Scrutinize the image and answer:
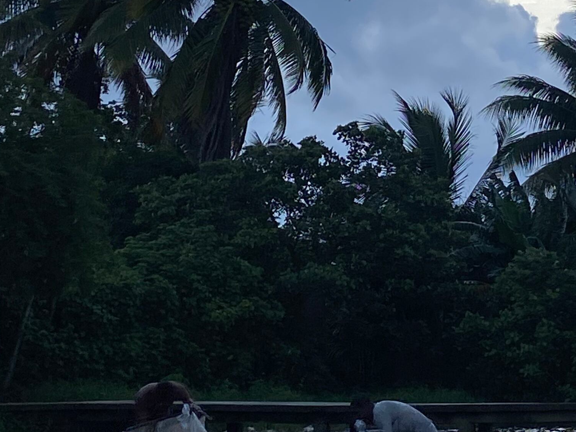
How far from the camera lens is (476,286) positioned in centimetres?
4175

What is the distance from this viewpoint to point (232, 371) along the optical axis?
3909cm

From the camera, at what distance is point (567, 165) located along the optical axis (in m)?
41.3

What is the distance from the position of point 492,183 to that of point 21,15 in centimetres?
1659

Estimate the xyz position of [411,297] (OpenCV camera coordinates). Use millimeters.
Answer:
(3640, 2397, 40993)

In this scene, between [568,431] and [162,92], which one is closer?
[568,431]

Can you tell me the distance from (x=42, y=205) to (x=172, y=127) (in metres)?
19.2

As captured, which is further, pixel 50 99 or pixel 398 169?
pixel 398 169

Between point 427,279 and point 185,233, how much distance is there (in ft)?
23.8

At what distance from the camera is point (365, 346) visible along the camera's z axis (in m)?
41.8

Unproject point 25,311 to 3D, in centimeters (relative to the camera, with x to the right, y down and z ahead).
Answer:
(-601, 218, 3303)

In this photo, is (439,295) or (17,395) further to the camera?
(439,295)

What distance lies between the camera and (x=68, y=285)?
3011cm

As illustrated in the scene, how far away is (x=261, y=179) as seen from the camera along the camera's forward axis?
41.1 metres

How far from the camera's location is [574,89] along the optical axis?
41.7 meters

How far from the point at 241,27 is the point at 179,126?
15.9 feet

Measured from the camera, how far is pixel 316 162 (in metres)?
41.5

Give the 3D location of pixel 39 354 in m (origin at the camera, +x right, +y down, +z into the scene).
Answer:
(-5.96, 3.32, 34.65)

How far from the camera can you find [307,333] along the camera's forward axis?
41054 millimetres

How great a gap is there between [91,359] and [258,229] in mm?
7086

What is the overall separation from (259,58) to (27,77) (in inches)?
547
